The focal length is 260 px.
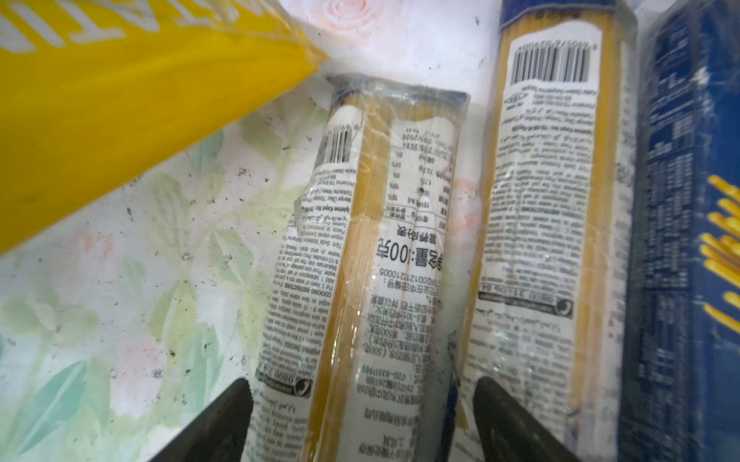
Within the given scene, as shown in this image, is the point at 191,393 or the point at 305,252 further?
the point at 191,393

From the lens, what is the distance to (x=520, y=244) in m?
0.11

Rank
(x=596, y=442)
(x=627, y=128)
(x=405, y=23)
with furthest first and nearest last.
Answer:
(x=405, y=23)
(x=627, y=128)
(x=596, y=442)

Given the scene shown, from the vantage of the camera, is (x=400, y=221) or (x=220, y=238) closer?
(x=400, y=221)

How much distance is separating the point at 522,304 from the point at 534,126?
7.4 centimetres

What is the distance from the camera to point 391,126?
12.5 centimetres

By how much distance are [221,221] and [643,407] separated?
218mm

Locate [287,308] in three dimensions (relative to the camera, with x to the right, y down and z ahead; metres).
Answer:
(-0.032, 0.026, 0.112)

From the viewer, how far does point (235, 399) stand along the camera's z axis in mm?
81

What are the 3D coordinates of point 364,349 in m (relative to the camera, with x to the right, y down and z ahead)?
(0.001, 0.041, 0.107)

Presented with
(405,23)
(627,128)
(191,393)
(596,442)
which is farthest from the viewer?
(405,23)

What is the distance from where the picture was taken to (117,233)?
0.16m

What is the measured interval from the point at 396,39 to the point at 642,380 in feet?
0.70

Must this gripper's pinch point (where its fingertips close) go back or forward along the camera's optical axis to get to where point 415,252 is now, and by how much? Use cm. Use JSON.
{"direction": "forward", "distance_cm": 2.2}

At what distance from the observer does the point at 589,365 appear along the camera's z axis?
9.6cm

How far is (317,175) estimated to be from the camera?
0.12 meters

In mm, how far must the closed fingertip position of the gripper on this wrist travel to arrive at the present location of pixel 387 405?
19

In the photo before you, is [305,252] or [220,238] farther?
[220,238]

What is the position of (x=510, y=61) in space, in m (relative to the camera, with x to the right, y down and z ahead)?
(0.074, -0.086, 0.131)

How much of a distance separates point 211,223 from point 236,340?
67mm

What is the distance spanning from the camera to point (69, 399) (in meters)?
0.14

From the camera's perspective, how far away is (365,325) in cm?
10.8

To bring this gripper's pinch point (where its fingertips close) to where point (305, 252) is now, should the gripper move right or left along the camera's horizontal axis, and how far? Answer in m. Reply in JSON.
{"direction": "left", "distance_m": 0.024}

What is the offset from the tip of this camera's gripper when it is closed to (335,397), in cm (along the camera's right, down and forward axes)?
(-1.0, 0.7, 1.0)

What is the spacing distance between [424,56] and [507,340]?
0.16 m

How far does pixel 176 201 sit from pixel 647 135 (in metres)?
0.26

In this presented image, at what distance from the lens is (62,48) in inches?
2.71
